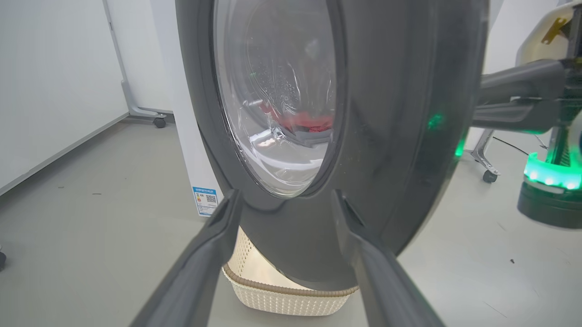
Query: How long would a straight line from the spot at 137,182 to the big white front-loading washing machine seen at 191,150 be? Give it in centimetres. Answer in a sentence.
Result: Measured in 3D, the distance from the spot at 137,182 to the big white front-loading washing machine seen at 191,150 is 37.8 centimeters.
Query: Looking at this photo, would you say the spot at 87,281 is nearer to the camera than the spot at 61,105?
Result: Yes
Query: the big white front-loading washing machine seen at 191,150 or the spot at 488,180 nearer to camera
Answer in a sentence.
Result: Between the big white front-loading washing machine seen at 191,150 and the spot at 488,180, the one closer to the camera is the big white front-loading washing machine seen at 191,150.
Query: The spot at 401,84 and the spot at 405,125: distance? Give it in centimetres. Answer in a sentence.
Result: The direct distance between the spot at 401,84 and the spot at 405,125 works out to 1.7 centimeters.
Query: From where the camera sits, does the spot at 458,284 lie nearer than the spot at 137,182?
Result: Yes
